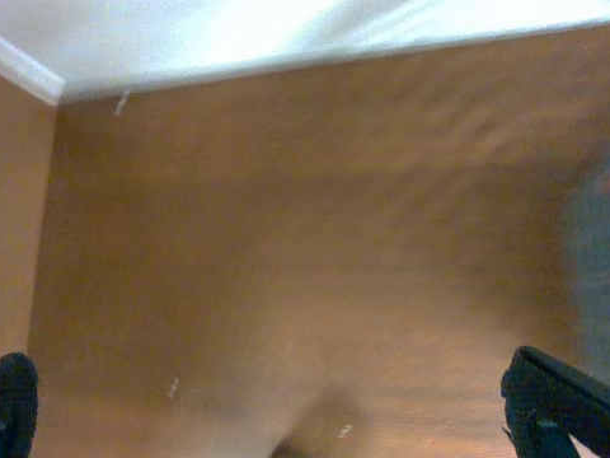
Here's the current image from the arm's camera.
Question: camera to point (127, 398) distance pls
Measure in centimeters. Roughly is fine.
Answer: It's about 49 cm away.

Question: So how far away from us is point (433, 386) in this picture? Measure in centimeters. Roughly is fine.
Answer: About 42 cm from the camera.

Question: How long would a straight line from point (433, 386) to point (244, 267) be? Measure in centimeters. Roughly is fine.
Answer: They're about 24 cm apart.

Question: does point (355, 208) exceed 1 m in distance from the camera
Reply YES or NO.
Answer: NO.

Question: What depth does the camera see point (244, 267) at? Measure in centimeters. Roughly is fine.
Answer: Depth: 48 cm.

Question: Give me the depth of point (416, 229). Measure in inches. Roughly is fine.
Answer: About 18 in.

